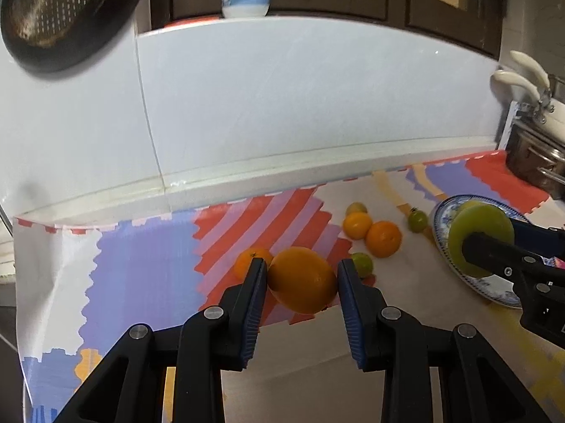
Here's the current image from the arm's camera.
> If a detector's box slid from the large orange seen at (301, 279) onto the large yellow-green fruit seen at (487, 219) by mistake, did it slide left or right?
right
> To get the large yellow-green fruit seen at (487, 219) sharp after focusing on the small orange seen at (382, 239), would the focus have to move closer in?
yes
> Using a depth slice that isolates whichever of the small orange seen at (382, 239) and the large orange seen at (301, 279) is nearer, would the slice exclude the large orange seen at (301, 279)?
no
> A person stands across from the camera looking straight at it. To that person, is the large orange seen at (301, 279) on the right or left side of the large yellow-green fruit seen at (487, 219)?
right
